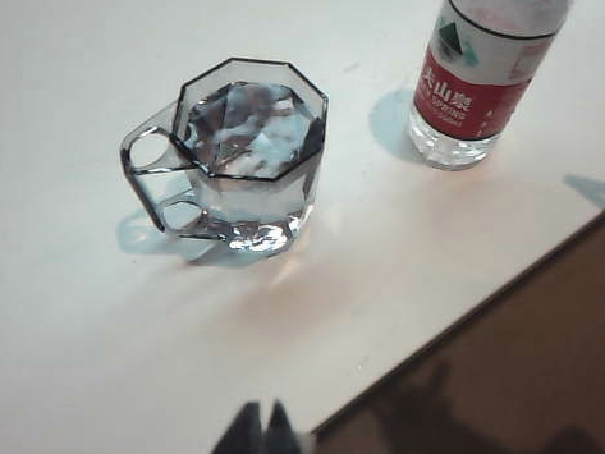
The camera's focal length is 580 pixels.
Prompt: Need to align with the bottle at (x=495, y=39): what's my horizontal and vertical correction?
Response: 9.9 cm to the right, then 0.2 cm up

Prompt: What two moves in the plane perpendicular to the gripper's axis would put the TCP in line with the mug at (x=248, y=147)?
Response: 3.1 cm to the left, then 5.0 cm down

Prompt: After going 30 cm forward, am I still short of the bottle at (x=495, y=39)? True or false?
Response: false

